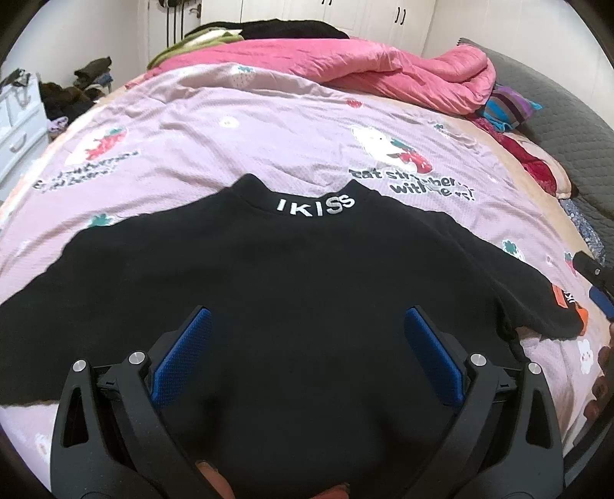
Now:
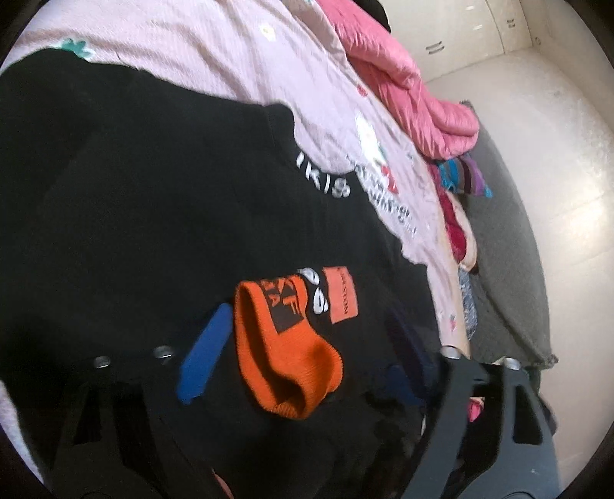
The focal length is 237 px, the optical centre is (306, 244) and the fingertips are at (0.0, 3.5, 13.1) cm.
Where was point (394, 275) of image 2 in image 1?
[448, 249]
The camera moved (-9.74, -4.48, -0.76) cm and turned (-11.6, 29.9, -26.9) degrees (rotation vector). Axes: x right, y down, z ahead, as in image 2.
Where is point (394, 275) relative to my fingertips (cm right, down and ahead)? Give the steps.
Same point in image 1: (448, 249)
Lens distortion: large, but it mostly cancels out here
With the camera's turn undone = (448, 249) rotated by (11.6, -29.9, 26.9) degrees = (309, 232)
Disparity in x = 309 − 394 = -85 px
Pixels from centre = 309 − 306 = 3 px
Depth = (focal length × move right − pixels from centre × move ahead) ÷ disparity = (237 × (-9.74) − 3 × (-0.76)) ÷ (-85) = (-2308.38 − (-2.28)) ÷ (-85) = -2306.1 ÷ (-85) = 27.1 cm
Right of the camera ≈ 10.6 cm
Down from the camera ≈ 3.7 cm
From the fingertips = (right, down, depth) − fingertips = (10.6, 3.7, 27.1) − (0.0, 3.5, 13.1) = (10.6, 0.2, 14.0) cm
Is that point where the fingertips would close? no
